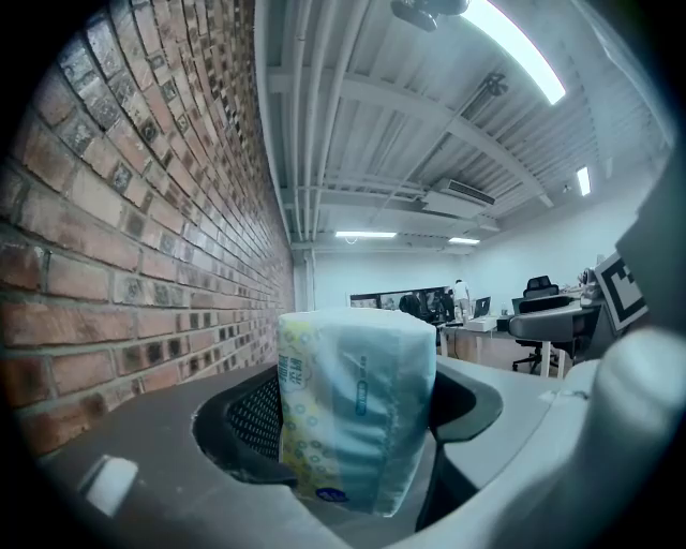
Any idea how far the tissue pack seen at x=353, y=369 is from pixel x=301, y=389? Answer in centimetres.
3.3 cm.
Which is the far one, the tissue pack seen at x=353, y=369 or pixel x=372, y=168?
Pixel x=372, y=168.
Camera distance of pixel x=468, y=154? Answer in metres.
1.612 m.
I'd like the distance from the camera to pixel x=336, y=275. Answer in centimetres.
408.3 cm.
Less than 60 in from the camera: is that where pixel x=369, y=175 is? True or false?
False.
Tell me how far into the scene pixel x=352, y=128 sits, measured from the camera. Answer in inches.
55.3 in.
